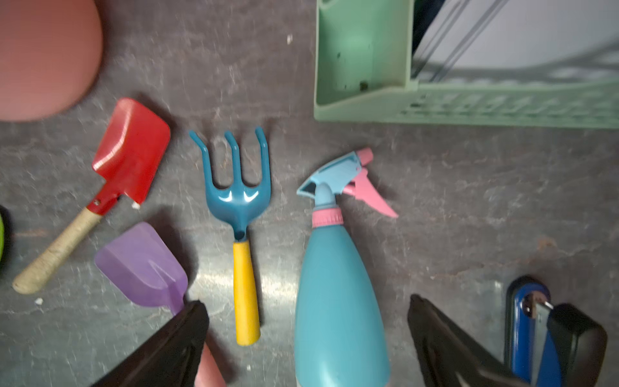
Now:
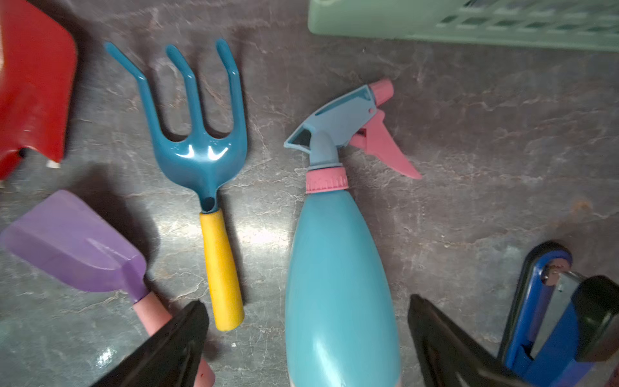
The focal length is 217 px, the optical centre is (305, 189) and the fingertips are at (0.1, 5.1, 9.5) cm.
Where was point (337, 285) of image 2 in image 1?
[333, 297]
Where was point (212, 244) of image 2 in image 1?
[240, 267]
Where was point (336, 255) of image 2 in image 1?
[333, 273]
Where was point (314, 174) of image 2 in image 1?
[318, 213]
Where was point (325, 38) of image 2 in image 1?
[325, 123]
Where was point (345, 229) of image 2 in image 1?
[342, 255]
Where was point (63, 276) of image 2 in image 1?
[127, 292]
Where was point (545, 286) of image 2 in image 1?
[531, 320]
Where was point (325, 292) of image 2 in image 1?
[324, 301]
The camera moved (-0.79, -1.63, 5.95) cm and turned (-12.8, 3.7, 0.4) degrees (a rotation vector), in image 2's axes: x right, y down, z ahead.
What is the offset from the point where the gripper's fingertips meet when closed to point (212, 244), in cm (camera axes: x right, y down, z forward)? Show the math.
Match in image 1: (240, 267)
Lens distortion: small, but non-square pixels can throw off triangulation
Depth ~ 17.5 cm
Right of the camera ~ -7.5 cm
Down from the camera ~ 4.1 cm
Offset = (right, down, depth) - fingertips = (-7.5, 4.1, 17.5) - (0.1, 5.1, 9.5) = (-7.6, -1.0, 8.0) cm
Between the fingers? no
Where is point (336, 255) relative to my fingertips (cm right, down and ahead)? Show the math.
Match in image 1: (333, 273)
Lens distortion: small
Corrected for the turn = (333, 273) rotated by (12.8, -3.7, -0.4) degrees = (318, 220)
Disparity in y = 220 - 255 = -35 px
Pixels from centre = 220 - 189 = 31 px
Depth = (focal length * move down - pixels from centre * move ahead) / disparity = (217 * (-1.63) - 31 * 5.95) / (-35) = (-353.71 - 184.45) / (-35) = -538.16 / (-35) = 15.4 cm
Right of the camera ~ 2.2 cm
Down from the camera ~ 4.4 cm
Offset = (right, down, depth) - fingertips = (2.2, 4.4, 15.4) - (0.1, 5.1, 9.5) = (2.1, -0.7, 5.9) cm
Between the fingers? no
